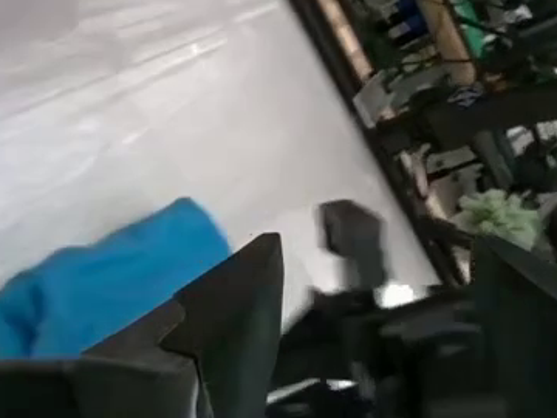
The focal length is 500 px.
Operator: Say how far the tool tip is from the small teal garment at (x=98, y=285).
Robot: Estimated at 9.5 inches.
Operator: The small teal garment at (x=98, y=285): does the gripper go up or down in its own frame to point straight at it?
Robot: It's down in the gripper's frame.
